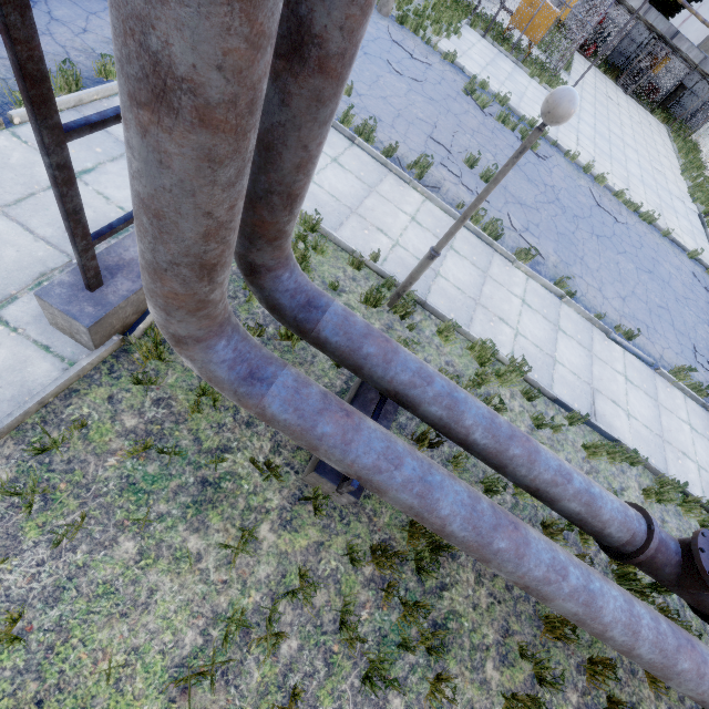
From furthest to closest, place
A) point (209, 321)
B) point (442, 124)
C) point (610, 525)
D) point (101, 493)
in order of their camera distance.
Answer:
1. point (442, 124)
2. point (610, 525)
3. point (101, 493)
4. point (209, 321)

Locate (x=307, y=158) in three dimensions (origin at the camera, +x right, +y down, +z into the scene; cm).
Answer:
(-34, -142, 257)

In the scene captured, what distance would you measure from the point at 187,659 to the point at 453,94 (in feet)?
49.2

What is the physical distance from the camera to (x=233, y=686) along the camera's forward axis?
3068 millimetres

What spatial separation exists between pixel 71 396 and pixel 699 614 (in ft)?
26.1

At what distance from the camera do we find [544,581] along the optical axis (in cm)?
338

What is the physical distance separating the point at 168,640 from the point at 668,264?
17.2 m

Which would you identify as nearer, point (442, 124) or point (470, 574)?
point (470, 574)

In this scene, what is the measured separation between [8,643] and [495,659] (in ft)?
15.1

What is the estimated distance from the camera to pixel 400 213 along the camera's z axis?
7371 millimetres

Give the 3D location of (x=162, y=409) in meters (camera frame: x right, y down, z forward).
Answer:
(-2.08, 0.59, 3.84)

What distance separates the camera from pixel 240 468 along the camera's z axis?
3.89 meters

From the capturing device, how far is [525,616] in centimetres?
445

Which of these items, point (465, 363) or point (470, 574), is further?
point (465, 363)

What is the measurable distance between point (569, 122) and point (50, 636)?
22.2 m

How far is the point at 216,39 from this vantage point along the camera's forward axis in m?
1.21

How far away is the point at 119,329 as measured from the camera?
12.6ft

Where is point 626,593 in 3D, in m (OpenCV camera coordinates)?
(2.84, 2.49, 3.70)

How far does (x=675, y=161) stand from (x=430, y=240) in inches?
1016

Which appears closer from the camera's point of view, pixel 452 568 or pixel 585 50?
pixel 452 568

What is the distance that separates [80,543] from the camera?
10.1 ft

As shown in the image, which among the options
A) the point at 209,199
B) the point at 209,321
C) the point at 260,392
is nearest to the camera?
the point at 209,199

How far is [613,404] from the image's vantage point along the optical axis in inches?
288
